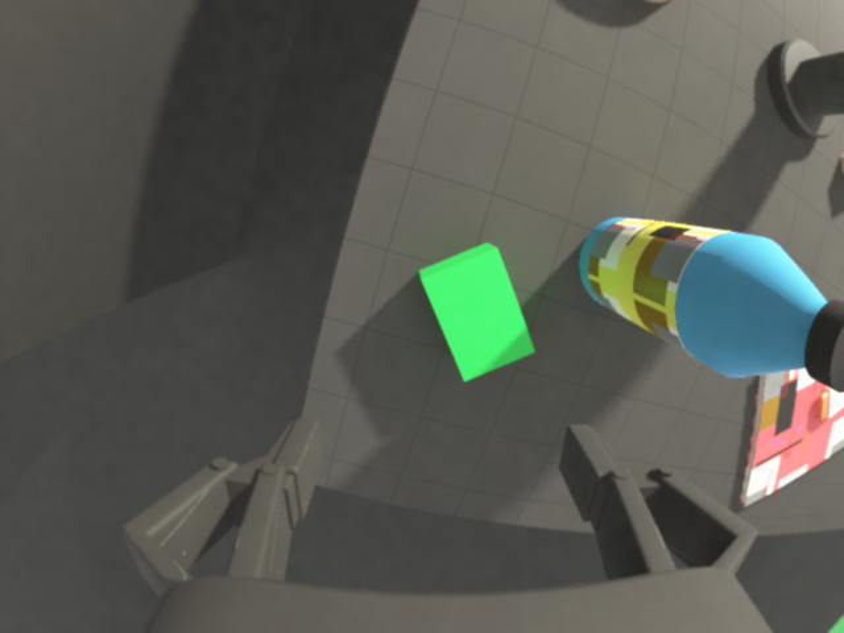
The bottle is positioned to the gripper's right.
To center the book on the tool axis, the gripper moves 362 millimeters right and 119 millimeters down.
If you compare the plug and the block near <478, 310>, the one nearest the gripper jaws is the block.
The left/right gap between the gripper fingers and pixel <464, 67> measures 20 millimeters right.
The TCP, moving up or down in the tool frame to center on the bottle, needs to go 48 millimeters up.
